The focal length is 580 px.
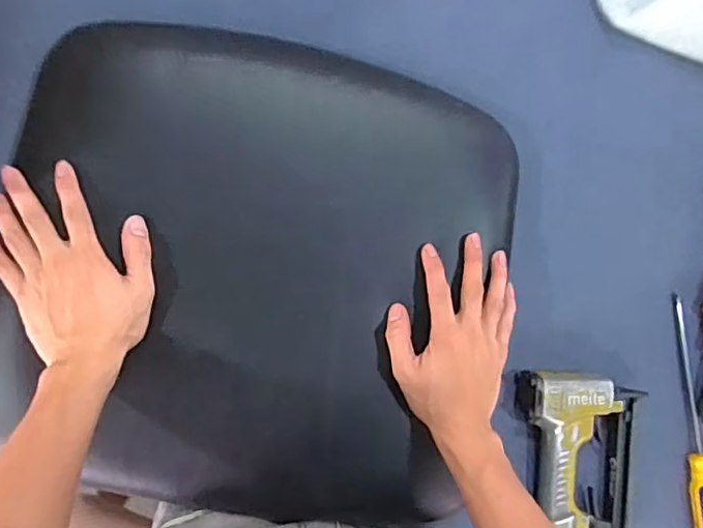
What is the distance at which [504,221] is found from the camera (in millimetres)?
562

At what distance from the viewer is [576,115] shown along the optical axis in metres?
0.600

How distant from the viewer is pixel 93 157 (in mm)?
516

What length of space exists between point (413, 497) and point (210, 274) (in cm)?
27.9

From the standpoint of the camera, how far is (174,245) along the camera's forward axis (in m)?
0.528

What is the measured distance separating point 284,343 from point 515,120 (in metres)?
0.327

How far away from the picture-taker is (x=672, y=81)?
0.597 m

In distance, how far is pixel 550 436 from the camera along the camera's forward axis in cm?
57.8

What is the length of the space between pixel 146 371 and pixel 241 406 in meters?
0.087

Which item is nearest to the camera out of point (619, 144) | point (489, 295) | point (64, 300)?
point (64, 300)

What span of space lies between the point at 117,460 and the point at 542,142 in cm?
50.7

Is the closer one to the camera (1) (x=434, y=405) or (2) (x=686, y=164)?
(1) (x=434, y=405)

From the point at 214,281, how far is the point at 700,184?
52.2 centimetres

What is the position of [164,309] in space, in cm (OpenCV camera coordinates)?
(-16.3, 4.0, 51.8)

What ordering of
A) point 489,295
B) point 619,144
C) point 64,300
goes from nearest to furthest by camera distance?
point 64,300
point 489,295
point 619,144

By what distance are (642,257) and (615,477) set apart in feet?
0.778

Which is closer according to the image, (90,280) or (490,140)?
(90,280)

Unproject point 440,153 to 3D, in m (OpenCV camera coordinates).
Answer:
(0.084, -0.102, 0.547)

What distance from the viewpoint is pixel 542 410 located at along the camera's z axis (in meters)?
0.564

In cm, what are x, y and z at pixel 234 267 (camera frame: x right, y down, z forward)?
(-10.5, 0.4, 53.7)

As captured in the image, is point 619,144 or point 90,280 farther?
point 619,144

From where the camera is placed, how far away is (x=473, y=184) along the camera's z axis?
0.555 m

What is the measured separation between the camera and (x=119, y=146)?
527 mm
